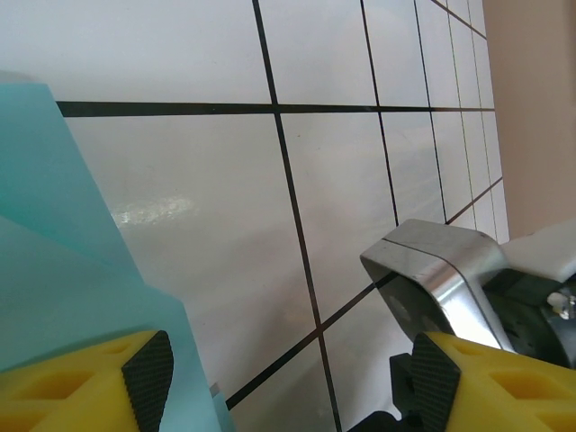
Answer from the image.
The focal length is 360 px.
farther from camera: the point at x=383, y=52 or the point at x=13, y=285? the point at x=383, y=52
Determine the additional camera distance of the point at x=269, y=141 over the point at x=124, y=175. I need it in centimeters. 4.6cm
Say how far the point at x=105, y=130 is from the point at x=269, y=141. I need it in centimeters. 6.5cm
what depth is the point at x=105, y=130 at
I need it in centimeters. 9.6cm
Give the depth of the point at x=57, y=317 relative to the camera. I need it in centimeters. 8.4cm
Give me the depth of the point at x=100, y=58. I need it in centimeters. 9.6cm
